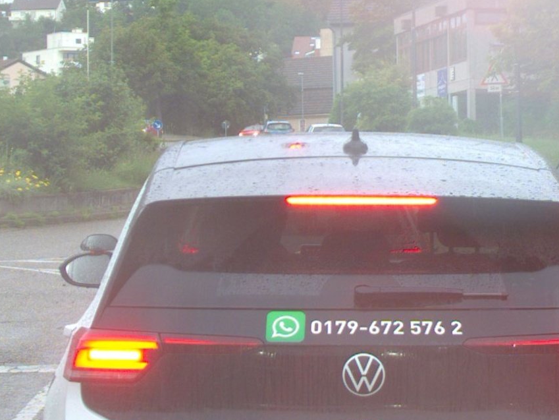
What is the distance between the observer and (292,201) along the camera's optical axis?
19.1ft

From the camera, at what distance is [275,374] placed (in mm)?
5801

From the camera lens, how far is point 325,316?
5.78m

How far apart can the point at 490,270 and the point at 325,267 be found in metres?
0.43

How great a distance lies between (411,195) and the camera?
5802mm

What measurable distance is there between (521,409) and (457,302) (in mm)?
323

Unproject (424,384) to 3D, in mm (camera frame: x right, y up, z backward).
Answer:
(370, -441, -5757)

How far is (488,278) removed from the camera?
5820 millimetres

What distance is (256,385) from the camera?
589cm

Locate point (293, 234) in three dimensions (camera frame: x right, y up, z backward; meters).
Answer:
(0.04, -0.06, -5.85)

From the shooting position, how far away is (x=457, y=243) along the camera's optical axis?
18.9ft

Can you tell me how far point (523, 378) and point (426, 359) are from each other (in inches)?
9.9

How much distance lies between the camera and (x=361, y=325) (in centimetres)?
581

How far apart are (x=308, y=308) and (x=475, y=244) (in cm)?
46

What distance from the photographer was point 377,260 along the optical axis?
5800 millimetres

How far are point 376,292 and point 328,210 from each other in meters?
0.25

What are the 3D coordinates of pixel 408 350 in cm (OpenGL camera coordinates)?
(33, -36, -576)

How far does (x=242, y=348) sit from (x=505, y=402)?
2.25 ft
